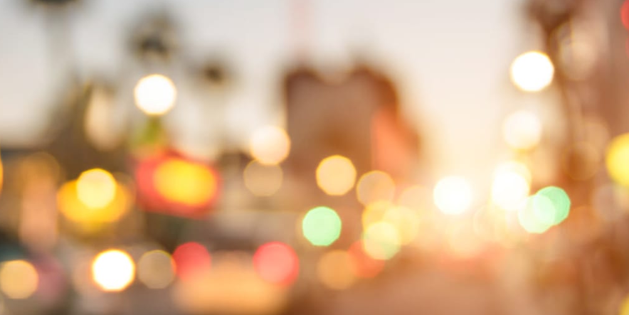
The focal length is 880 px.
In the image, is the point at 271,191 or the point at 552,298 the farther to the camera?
the point at 271,191

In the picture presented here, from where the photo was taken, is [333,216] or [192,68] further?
[192,68]

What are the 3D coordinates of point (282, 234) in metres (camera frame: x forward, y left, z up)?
(16.96, 0.63, -1.47)

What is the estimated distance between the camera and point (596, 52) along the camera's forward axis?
99.3ft

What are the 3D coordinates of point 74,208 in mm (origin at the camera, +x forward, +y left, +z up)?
(53620, 14913, -3171)

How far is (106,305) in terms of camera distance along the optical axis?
10.1 m

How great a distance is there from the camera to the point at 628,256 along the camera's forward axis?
14713 millimetres

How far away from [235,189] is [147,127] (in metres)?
11.4

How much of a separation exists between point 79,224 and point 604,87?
143ft

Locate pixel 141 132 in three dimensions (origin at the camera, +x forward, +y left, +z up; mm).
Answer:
(34378, 6869, 1000)

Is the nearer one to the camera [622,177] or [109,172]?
[622,177]

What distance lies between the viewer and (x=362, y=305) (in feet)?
74.6

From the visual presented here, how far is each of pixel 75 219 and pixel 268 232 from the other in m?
40.6

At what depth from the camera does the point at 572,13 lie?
59.1 ft

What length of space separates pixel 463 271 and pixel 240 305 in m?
23.6

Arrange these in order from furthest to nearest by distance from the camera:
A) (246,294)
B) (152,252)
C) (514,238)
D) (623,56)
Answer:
(514,238) > (152,252) > (623,56) > (246,294)

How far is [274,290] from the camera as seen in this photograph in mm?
16217

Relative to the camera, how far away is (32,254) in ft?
29.8

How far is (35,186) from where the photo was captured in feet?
168

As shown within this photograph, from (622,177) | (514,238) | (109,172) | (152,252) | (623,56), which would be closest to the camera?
(622,177)

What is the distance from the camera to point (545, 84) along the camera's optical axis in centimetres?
1631

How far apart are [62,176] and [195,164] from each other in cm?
854

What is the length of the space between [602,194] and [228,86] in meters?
58.7
